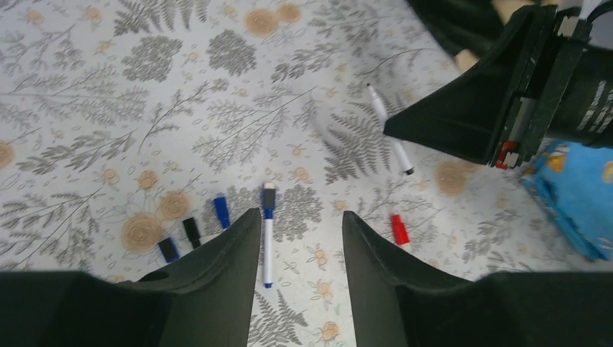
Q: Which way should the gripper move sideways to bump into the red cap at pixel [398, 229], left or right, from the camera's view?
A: Right.
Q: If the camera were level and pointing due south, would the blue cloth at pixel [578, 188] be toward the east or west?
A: West.
